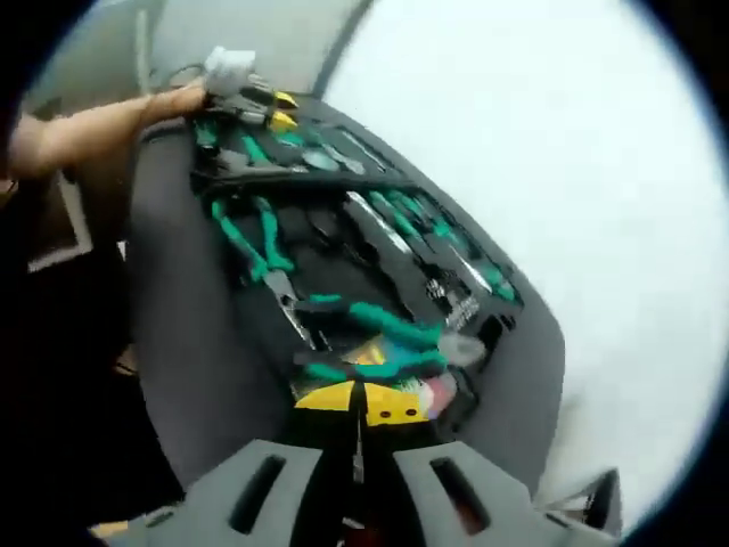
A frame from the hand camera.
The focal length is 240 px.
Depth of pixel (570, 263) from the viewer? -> Around 41 cm.
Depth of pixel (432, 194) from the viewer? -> Around 51 cm.
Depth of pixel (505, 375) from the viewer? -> Around 21 cm.
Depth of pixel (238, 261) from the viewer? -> Around 16 cm.
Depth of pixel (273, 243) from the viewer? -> Around 18 cm.
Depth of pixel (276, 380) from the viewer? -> Around 12 cm.
